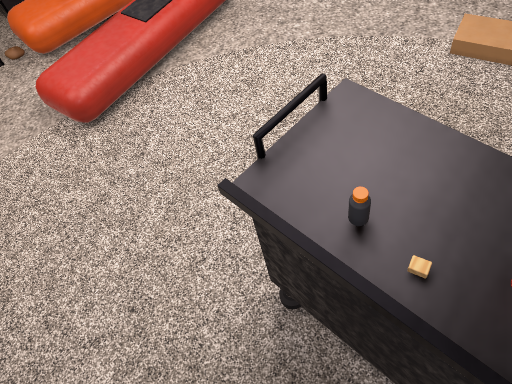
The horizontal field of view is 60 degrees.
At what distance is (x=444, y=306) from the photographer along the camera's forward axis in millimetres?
1196

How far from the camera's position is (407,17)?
3.380 meters

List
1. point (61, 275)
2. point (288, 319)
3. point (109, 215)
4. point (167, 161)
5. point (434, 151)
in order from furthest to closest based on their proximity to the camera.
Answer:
point (167, 161) > point (109, 215) > point (61, 275) > point (288, 319) > point (434, 151)

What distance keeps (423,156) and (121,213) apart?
1.875 metres

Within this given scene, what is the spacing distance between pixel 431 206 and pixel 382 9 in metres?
2.613

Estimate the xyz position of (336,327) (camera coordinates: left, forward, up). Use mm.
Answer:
(-350, 1922, -588)

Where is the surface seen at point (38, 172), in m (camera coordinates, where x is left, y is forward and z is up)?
(1.483, 3.017, 0.133)

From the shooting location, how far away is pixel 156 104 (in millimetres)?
3233

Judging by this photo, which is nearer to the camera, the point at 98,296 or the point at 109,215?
the point at 98,296

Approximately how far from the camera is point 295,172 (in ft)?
4.992

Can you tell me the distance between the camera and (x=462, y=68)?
2996mm

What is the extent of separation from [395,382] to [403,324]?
34.08 inches

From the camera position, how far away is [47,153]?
3108 mm

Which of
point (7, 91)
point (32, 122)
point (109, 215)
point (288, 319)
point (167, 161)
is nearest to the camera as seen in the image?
point (288, 319)

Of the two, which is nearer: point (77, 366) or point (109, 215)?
point (77, 366)

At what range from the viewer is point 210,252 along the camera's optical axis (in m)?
2.476

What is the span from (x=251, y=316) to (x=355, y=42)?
2.184 metres

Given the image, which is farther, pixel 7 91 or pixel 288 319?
pixel 7 91

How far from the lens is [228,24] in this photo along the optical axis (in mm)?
3659

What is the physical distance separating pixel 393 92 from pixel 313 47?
748 millimetres

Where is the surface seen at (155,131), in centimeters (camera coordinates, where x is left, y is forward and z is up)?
(69.9, 307.8, 42.1)

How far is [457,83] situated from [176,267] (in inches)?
84.95

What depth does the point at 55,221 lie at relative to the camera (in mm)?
2758
